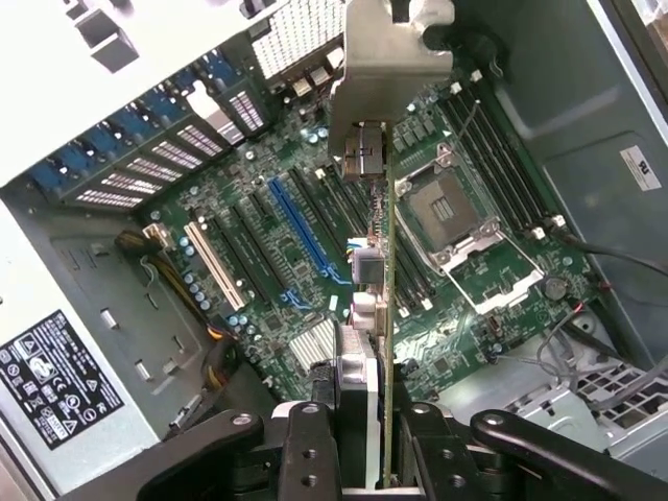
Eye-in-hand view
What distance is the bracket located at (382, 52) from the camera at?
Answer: 89 millimeters
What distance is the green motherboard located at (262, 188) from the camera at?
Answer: 366 millimeters
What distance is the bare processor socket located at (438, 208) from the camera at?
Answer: 367 millimeters
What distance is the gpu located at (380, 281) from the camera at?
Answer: 135 millimeters
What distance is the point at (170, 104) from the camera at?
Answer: 248 millimeters
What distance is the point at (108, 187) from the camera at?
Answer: 287 millimeters
